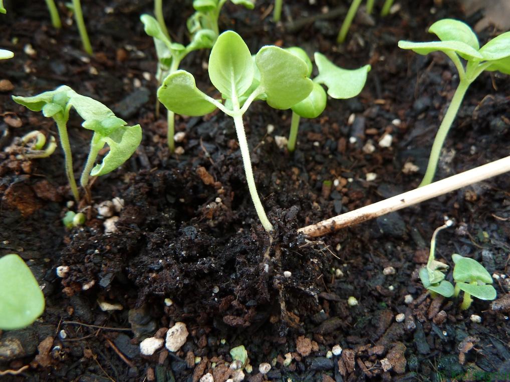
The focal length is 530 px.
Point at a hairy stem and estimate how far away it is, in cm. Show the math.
Position in the image: (250, 171)
Edges: (237, 107), (267, 232)
Apparent size = sqrt((267 - 237)**2 + (232 - 107)**2) = 129 px
True size ~ 3.1 cm
Distance from the camera = focal length * true size / apparent size = 530 * 3.1 / 129 = 12.7 cm
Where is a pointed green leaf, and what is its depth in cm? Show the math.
Position in the image: (441, 47)
Edges: (398, 43), (481, 54)
Apparent size = sqrt((481 - 398)**2 + (54 - 43)**2) = 84 px
True size ~ 1.9 cm
Distance from the camera = focal length * true size / apparent size = 530 * 1.9 / 84 = 12.0 cm
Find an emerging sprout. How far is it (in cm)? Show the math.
Position in the image: (240, 90)
Edges: (167, 107), (306, 76)
Apparent size = sqrt((306 - 167)**2 + (107 - 76)**2) = 142 px
True size ~ 3.4 cm
Distance from the camera = focal length * true size / apparent size = 530 * 3.4 / 142 = 12.7 cm
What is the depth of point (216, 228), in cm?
14.0
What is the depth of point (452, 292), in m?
0.128
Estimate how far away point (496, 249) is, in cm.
13.9
